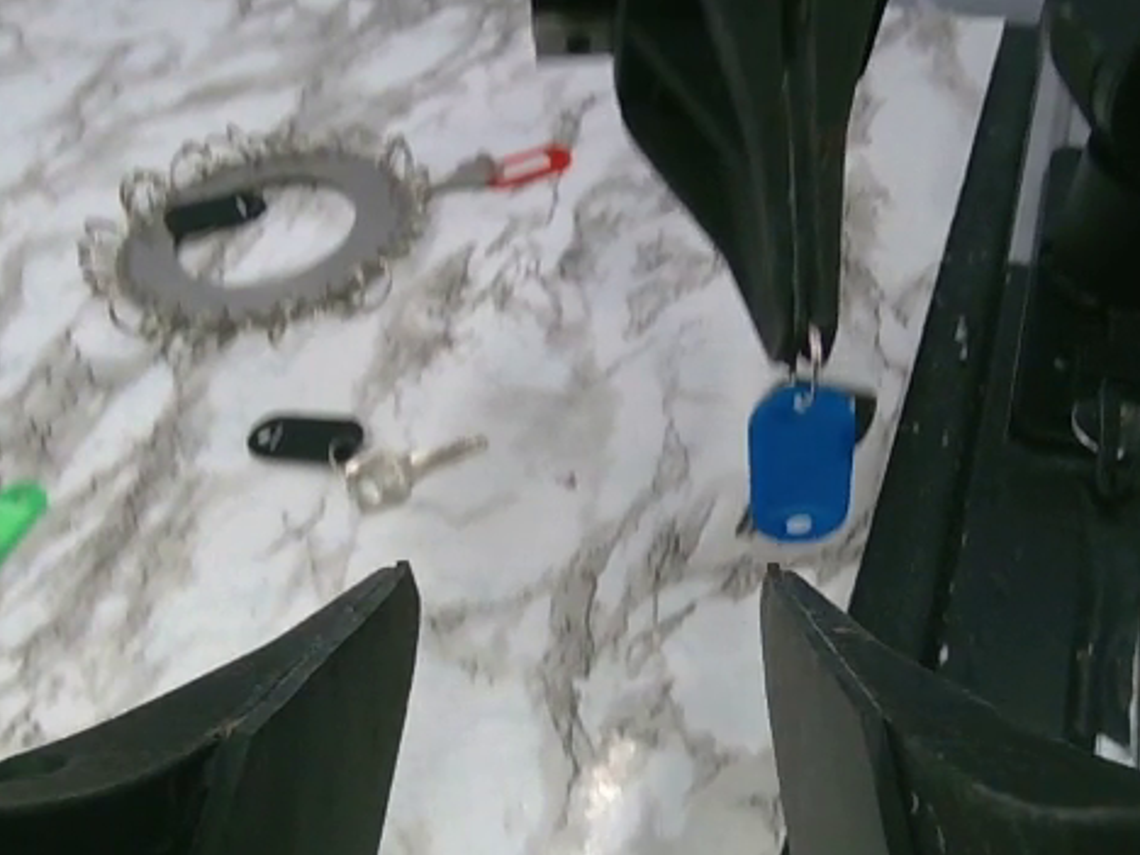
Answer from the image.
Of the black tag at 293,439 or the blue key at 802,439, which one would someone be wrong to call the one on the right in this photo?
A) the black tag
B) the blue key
A

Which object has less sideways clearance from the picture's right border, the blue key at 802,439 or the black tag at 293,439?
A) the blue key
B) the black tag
A

